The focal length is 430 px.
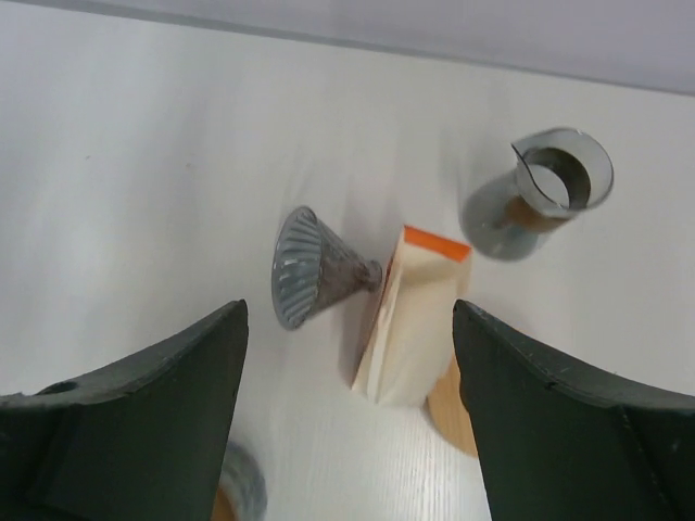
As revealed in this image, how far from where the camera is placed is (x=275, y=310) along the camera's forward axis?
412 millimetres

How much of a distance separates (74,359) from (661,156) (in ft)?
2.18

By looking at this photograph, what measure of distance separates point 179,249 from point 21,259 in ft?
0.50

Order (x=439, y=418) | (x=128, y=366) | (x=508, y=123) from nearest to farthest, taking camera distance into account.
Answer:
(x=128, y=366)
(x=439, y=418)
(x=508, y=123)

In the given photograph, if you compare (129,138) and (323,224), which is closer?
(323,224)

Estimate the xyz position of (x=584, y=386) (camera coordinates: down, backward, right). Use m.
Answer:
(0.022, -0.075, 0.042)

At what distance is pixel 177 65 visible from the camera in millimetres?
479

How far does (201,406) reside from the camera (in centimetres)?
10.4

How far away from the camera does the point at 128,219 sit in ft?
1.40

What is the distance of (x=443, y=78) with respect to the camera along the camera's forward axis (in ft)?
1.63

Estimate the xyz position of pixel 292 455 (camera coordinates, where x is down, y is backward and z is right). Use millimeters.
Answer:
(173, -381, -54)

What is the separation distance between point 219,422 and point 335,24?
0.49 metres

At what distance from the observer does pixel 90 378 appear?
0.08 m

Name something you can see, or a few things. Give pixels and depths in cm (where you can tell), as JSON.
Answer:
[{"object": "filter pack", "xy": [413, 315], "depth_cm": 30.9}, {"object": "grey cone", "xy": [316, 270]}]

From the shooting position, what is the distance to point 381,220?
1.460ft

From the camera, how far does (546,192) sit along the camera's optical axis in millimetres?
349

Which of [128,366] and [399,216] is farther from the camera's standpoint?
[399,216]

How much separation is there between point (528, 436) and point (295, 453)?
0.34m
